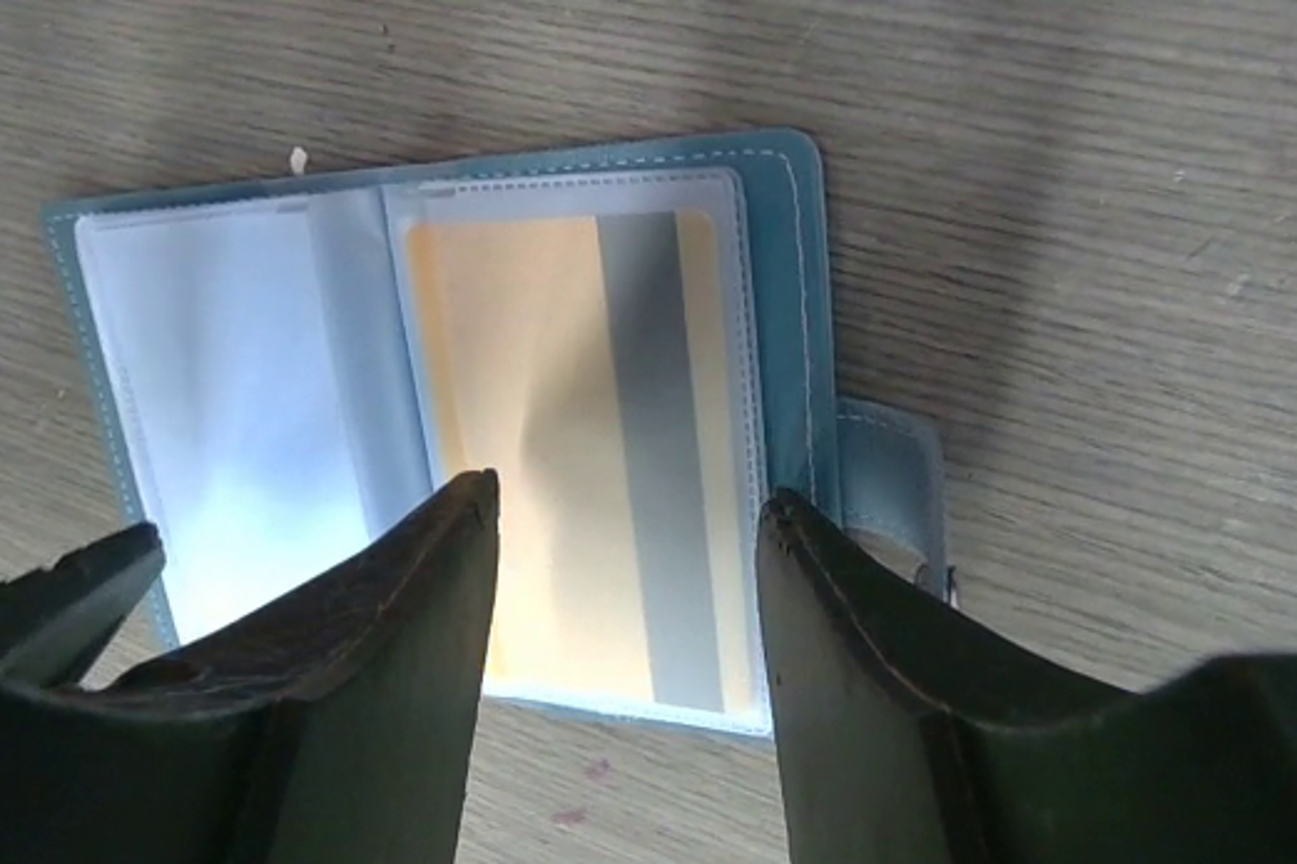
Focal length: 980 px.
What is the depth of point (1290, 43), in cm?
11.6
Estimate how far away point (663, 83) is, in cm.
14.6
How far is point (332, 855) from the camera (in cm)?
7.1
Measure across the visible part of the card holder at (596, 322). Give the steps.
Physical size: about 9.8 cm
Edges: (475, 162), (529, 700)
Apparent size = sqrt((529 - 475)^2 + (700 - 162)^2) = 541 px
